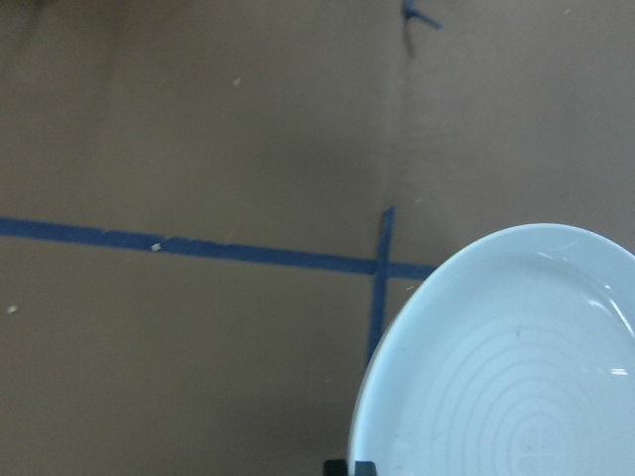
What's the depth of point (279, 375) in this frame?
~28.6 cm.
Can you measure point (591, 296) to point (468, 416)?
~8.4 cm.
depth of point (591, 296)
~21.3 cm.
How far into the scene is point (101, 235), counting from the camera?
~27.2 cm.
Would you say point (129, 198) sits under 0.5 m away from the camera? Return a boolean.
True
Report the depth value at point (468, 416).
~18.9 cm.
